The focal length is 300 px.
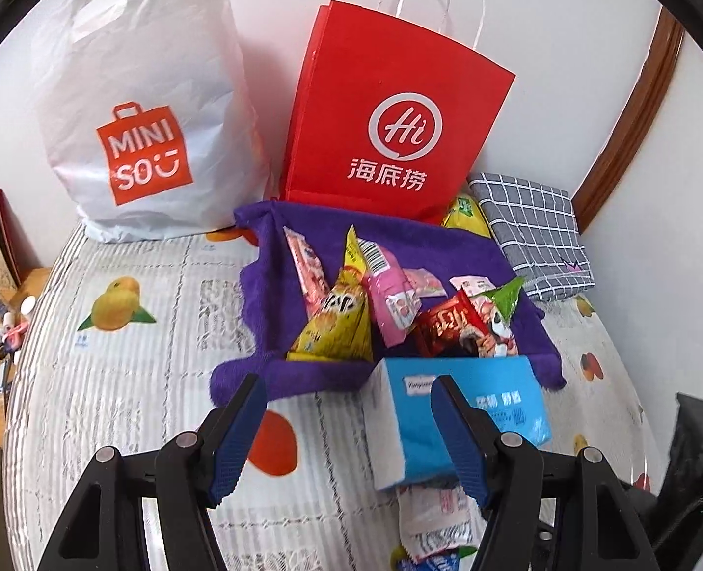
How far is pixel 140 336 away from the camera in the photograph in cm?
21.5

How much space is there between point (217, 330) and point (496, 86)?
39.0cm

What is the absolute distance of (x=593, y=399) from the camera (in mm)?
309

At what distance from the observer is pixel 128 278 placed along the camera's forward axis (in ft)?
0.81

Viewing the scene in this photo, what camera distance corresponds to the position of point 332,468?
19.4cm

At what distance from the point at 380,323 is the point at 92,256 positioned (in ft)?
1.07

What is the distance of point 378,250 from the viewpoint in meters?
0.26

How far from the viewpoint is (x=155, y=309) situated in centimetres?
23.7

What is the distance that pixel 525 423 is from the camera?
0.19 metres

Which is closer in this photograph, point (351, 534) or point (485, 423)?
point (485, 423)

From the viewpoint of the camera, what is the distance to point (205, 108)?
0.659ft

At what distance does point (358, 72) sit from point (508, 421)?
0.33m

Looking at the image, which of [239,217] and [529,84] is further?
[529,84]

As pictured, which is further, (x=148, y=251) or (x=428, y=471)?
(x=148, y=251)

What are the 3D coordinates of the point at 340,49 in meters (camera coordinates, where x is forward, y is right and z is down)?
(0.216, -0.009, -0.219)

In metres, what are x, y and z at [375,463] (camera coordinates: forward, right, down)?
(0.194, 0.018, 0.130)

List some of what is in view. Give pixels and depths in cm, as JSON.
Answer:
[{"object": "red paper bag", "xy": [393, 123], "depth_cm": 28.7}, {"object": "purple cloth", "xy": [281, 275], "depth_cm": 29.4}, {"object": "pink packet", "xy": [393, 295], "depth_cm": 24.4}, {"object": "red packet", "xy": [447, 327], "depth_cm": 26.9}, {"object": "yellow packet", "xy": [335, 324], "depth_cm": 21.3}, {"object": "grey checked cushion", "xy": [536, 236], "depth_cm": 46.9}]
